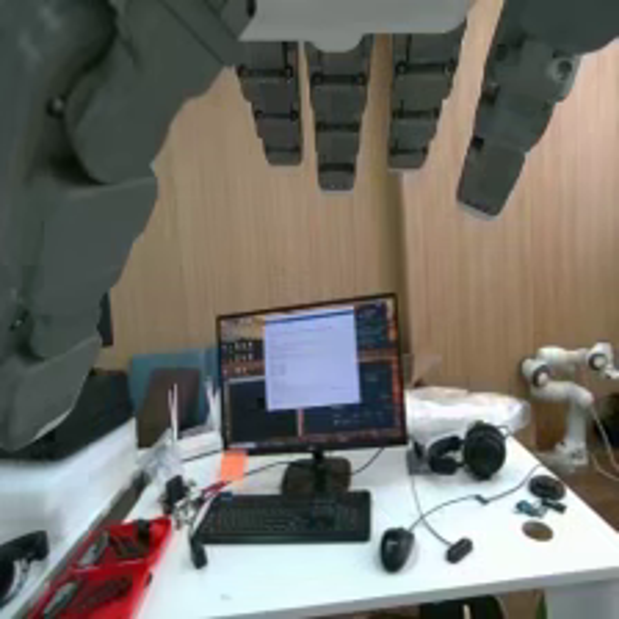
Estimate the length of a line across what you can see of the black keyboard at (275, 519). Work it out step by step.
Actual size ≈ 42.8 cm
Edges: (202, 521), (368, 517)
Size in the image = √((368 − 202)² + (521 − 517)²) = 166 px
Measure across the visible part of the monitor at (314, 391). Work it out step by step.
Actual size ≈ 52.7 cm
Edges: (222, 398), (402, 385)
Size in the image = √((402 − 222)² + (398 − 385)²) = 180 px
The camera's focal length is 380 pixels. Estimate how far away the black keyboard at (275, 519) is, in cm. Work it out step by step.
Distance from the camera = focal length × actual size / size in the image = 380 × 42.8 / 166 = 98.0 cm
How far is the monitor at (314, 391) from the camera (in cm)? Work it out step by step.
Distance from the camera = focal length × actual size / size in the image = 380 × 52.7 / 180 = 111.3 cm
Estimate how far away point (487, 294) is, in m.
2.556
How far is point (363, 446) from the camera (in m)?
1.064
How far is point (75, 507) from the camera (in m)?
1.056
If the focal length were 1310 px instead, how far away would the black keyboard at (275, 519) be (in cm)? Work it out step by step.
Distance from the camera = focal length × actual size / size in the image = 1310 × 42.8 / 166 = 337.8 cm
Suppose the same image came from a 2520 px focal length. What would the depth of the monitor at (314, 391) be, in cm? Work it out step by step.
Distance from the camera = focal length × actual size / size in the image = 2520 × 52.7 / 180 = 737.8 cm
